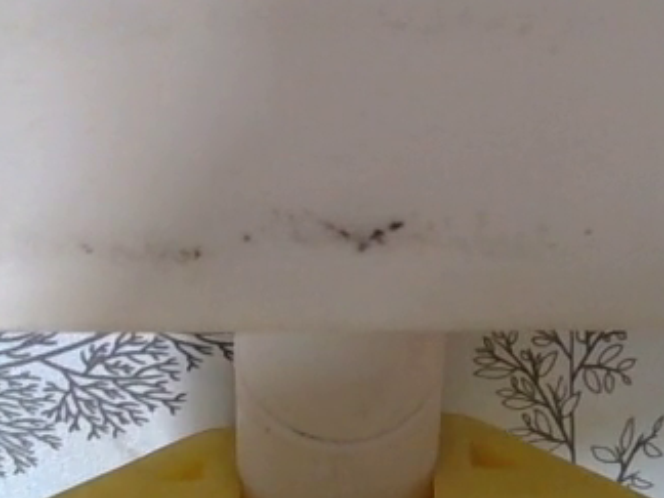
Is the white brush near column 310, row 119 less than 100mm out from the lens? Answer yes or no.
yes
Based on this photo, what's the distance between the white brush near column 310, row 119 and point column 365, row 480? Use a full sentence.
The actual distance between the white brush near column 310, row 119 and point column 365, row 480 is close to 35mm.
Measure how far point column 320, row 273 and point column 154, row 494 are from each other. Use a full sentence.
The 3D distance between point column 320, row 273 and point column 154, row 494 comes to 32mm.
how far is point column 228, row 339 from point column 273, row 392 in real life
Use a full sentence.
Point column 228, row 339 lies at a distance from point column 273, row 392 of about 20mm.
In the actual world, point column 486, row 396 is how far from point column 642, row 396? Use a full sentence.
As the crow flies, point column 486, row 396 to point column 642, row 396 is 19mm.
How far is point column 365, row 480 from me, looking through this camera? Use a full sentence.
Point column 365, row 480 lies at roughly 73mm from the camera.
